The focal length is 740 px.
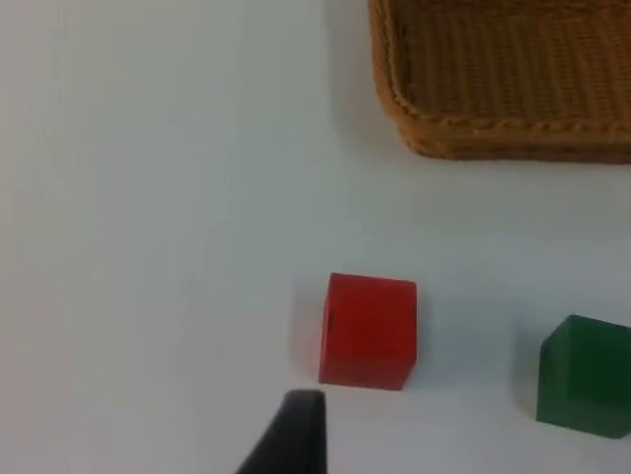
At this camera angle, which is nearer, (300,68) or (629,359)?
(629,359)

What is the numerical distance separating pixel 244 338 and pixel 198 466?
0.251ft

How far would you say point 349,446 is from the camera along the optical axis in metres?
0.417

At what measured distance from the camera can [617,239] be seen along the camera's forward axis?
0.501 meters

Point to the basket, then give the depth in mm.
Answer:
(538, 141), 464 mm

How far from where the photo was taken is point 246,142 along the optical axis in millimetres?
517

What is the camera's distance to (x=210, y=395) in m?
0.425

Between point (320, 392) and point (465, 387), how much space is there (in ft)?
0.285

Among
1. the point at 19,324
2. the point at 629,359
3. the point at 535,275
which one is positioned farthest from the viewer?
the point at 535,275

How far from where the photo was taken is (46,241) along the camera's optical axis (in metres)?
0.466

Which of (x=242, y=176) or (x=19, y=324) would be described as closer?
(x=19, y=324)

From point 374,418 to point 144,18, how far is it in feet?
1.128

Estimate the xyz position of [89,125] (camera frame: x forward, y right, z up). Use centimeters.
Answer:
(51.3, -15.3, 7.5)

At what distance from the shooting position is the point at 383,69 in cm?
47.7

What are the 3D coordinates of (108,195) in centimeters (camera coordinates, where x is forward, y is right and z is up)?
(48.6, -13.3, 2.7)

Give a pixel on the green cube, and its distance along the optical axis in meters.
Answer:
(597, 375), 0.399 meters

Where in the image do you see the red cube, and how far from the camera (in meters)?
(368, 330), 0.400 meters

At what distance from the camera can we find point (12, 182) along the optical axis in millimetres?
485

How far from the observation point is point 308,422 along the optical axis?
102mm

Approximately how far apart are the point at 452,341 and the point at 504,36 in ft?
0.854
